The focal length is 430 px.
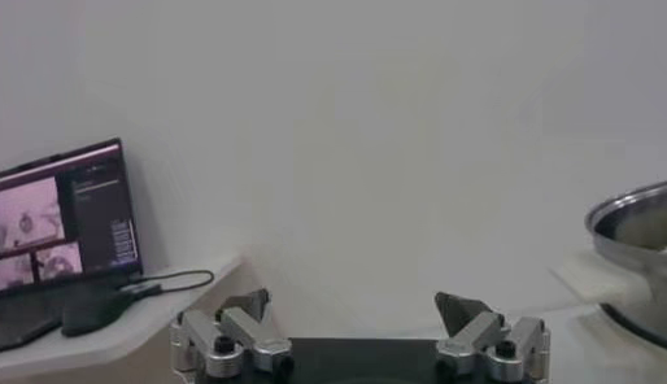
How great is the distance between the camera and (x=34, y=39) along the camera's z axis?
813 mm

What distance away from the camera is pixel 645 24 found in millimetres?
623

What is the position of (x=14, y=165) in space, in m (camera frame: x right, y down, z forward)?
(-0.634, -0.053, 0.846)

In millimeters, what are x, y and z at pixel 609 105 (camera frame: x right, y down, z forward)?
(421, -131, 643)

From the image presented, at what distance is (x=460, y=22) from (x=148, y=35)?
1.781 feet

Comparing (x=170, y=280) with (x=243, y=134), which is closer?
(x=170, y=280)

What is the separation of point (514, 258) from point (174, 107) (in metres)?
0.644

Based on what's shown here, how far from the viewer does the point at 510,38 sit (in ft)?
2.164

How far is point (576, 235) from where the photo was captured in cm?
66.9

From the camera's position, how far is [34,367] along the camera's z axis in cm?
46.7

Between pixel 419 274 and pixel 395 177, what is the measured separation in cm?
17.0

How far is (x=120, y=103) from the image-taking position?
79.2 cm

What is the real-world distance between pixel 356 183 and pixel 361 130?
9.0cm

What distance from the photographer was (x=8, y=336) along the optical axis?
55.1 cm

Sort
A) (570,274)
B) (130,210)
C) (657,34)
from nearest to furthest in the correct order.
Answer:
(570,274), (657,34), (130,210)

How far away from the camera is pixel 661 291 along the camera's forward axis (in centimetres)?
29.0

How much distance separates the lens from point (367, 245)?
73.3cm

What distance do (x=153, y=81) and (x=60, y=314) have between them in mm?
419

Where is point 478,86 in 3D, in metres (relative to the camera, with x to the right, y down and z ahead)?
(0.230, -0.168, 0.675)

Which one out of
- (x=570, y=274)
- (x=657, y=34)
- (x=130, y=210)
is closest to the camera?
(x=570, y=274)

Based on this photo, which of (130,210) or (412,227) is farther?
(130,210)

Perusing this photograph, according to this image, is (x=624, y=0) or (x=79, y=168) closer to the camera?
(x=624, y=0)

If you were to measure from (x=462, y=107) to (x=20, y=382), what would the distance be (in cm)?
104.4
